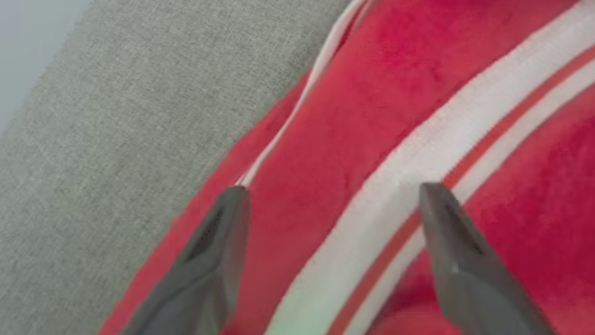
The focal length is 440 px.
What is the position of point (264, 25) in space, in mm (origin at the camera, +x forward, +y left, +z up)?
(181, 14, 59)

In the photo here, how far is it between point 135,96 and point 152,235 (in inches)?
2.36

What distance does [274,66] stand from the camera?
0.578ft

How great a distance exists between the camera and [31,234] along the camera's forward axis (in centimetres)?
19.5

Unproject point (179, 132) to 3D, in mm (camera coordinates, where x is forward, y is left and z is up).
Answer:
(184, 47, 15)

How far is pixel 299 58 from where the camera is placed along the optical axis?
173mm

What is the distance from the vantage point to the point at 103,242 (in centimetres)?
18.4

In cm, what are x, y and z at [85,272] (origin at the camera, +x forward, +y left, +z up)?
(18.4, 8.1, -4.0)

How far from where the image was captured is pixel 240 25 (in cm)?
18.4

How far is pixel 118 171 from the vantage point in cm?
18.8

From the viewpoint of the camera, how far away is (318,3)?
0.562ft

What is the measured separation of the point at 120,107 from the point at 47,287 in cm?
7.6

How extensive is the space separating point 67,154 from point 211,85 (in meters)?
0.069

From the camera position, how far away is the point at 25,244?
19.5cm

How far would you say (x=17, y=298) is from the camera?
191 mm
